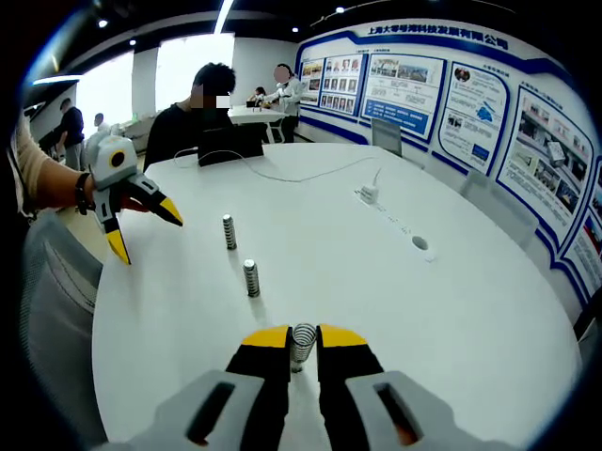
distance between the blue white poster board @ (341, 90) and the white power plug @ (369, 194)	305.2 centimeters
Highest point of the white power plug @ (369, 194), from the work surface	4.2 centimeters
